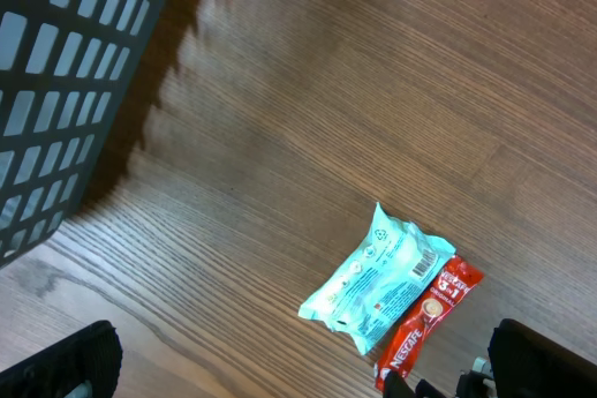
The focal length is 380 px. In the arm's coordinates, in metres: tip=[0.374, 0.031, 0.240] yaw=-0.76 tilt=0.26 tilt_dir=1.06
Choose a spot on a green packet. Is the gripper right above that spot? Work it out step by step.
Green packet: pixel (373, 286)
Going straight down, the gripper lands at: (323, 188)
Error right in the image ≈ 0.047 m
Error up in the image ≈ -0.081 m
Image right, in the arm's axes = (cos(yaw), sin(yaw)) = (cos(-0.76), sin(-0.76)) = (0.725, -0.689)
Image up, in the arm's axes = (-sin(yaw), cos(yaw)) = (0.689, 0.725)
Move = error right × image right + error up × image up = 0.047 × (0.725, -0.689) + (-0.081) × (0.689, 0.725) = (-0.022, -0.091) m
Goal = tip + move = (0.374, 0.031) + (-0.022, -0.091) = (0.352, -0.060) m
Distance to move = √((-0.022)² + (-0.091)²) = 0.094 m
Lined up (within 0.02 m)? 0.094 ≥ 0.02, so no
